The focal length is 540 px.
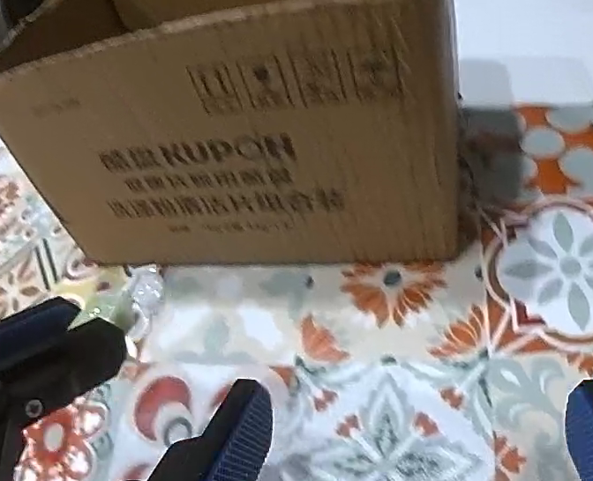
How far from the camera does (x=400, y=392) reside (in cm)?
23.3

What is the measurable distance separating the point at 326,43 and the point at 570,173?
18.7 centimetres

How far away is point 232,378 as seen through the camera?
264 millimetres

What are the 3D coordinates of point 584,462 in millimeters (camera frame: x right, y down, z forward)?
(58, 47, 95)

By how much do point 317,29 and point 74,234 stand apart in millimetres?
216

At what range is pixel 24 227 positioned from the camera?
1.348ft

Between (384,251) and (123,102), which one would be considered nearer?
(123,102)

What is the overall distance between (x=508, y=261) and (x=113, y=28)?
30.4 cm

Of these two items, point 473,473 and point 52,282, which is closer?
point 473,473

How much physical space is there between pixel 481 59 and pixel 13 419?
1.292 feet

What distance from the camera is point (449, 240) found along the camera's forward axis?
0.26m

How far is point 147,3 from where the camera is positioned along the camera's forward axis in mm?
342

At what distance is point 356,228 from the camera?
10.26 inches

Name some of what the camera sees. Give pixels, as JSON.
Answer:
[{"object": "candy", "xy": [113, 317]}]

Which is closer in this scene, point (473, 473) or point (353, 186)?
point (473, 473)

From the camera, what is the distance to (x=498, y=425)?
0.683ft

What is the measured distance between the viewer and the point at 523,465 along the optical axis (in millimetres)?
194

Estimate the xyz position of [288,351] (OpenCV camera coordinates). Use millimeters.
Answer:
(-5, 54, 265)
